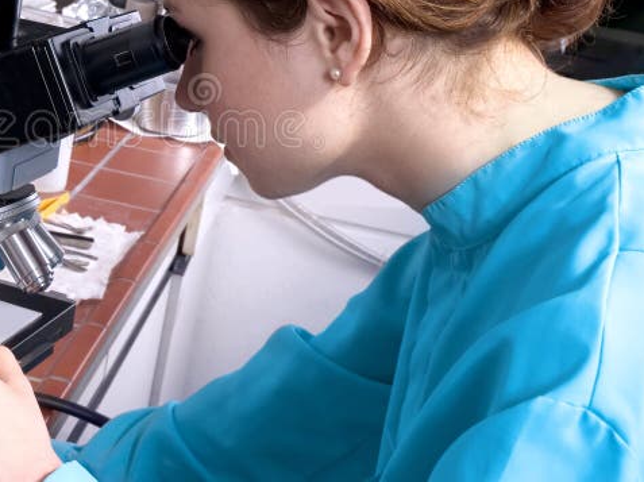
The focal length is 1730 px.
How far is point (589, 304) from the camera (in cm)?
102.0
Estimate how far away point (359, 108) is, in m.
1.176
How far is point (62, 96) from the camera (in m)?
1.076
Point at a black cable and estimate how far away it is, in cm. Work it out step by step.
Location: (72, 409)
Edge pixels: (34, 394), (107, 421)
Apparent size = sqrt((107 - 34)^2 + (421 - 394)^2) = 78 px
Physical size: about 5.8 cm
Distance from the camera = focal length * physical size / apparent size = 1730 * 5.8 / 78 = 128.6 cm
